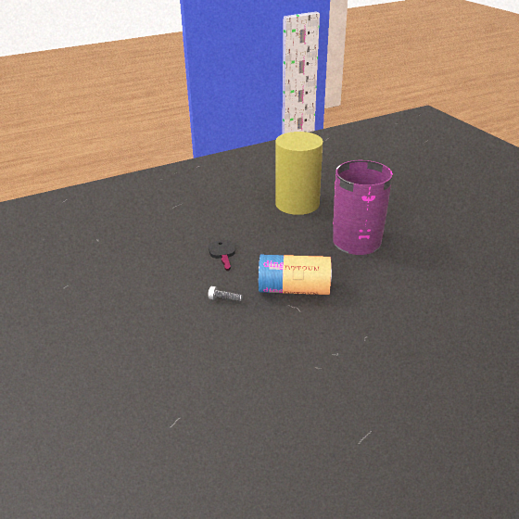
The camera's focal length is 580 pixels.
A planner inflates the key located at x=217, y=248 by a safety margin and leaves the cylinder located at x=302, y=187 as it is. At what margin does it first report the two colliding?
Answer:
About 8 cm
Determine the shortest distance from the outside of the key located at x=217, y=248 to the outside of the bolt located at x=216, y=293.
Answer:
About 3 cm
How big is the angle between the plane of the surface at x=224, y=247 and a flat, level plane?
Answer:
About 1°
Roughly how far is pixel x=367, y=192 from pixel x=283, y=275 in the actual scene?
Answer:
About 11 cm
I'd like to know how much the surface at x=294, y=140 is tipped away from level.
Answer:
About 0°
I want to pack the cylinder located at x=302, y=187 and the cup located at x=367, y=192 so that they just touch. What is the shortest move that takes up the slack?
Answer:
About 4 cm
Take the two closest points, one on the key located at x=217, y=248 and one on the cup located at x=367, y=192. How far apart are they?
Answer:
About 10 cm
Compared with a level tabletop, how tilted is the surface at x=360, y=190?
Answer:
About 89°
